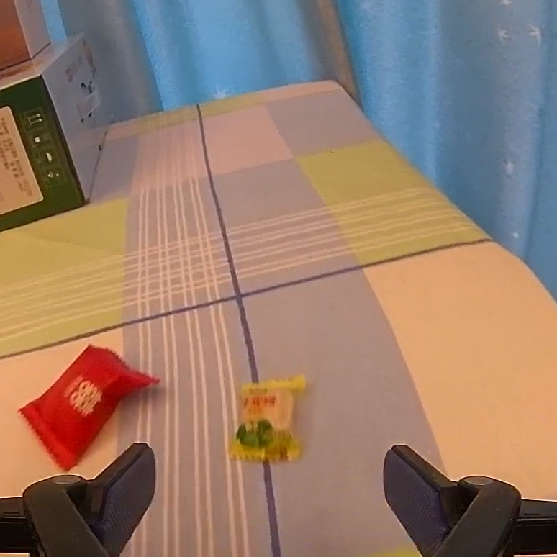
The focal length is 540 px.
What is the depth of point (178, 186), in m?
0.450
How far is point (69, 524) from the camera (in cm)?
7.6
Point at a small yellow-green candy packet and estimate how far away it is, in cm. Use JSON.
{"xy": [263, 437], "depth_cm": 23.6}
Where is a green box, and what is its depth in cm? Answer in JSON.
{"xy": [8, 154], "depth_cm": 40.9}
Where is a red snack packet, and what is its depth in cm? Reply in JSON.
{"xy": [75, 407], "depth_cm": 25.1}
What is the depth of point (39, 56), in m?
0.471
